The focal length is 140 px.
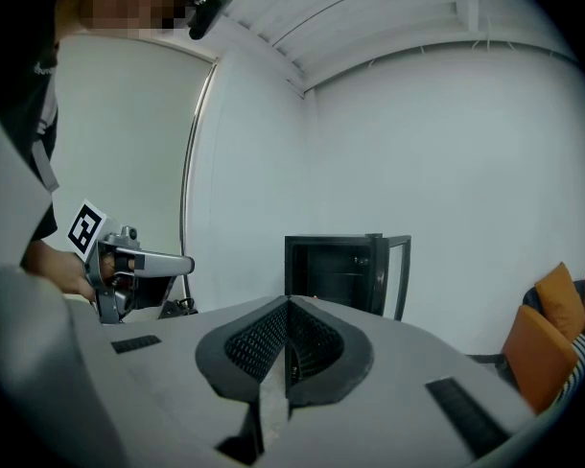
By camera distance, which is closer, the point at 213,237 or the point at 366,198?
the point at 213,237

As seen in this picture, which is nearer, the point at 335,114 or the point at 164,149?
the point at 164,149

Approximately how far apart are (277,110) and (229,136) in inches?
24.72

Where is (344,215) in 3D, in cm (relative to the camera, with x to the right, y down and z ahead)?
(43.8, -15.5, 117.0)

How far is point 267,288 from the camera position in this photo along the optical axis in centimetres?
100.4

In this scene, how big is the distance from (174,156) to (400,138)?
4.959ft

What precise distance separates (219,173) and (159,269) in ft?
2.508

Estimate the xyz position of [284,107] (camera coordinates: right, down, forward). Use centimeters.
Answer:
(-7.1, -120.4, 110.9)

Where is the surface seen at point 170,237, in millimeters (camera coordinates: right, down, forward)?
(-667, 24, 648)

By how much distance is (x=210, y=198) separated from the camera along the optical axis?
2.333 ft

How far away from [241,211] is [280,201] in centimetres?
34.8

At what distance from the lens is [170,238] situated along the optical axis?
2.126ft

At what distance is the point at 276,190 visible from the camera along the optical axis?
3.495 ft

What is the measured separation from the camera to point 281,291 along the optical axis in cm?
110.4

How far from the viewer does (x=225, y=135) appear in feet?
2.438

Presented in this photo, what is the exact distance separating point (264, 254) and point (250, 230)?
0.198m

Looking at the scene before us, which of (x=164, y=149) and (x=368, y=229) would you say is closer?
(x=164, y=149)

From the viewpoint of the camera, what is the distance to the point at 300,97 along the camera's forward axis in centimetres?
129.5

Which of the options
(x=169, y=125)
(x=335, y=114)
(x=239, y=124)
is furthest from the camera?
(x=335, y=114)

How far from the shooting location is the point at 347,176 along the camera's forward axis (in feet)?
3.712

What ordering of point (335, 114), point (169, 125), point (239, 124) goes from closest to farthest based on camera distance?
1. point (169, 125)
2. point (239, 124)
3. point (335, 114)

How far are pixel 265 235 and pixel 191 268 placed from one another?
82.8 centimetres

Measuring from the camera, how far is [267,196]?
1.000 meters
